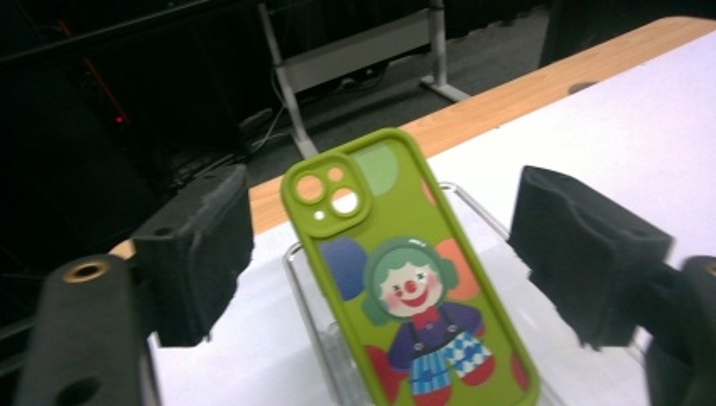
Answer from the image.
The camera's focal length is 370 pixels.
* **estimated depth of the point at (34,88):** 991 millimetres
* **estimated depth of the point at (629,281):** 69 millimetres
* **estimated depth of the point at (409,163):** 191 millimetres
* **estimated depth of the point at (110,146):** 1148 millimetres
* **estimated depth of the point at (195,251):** 75 millimetres
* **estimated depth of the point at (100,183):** 1159 millimetres
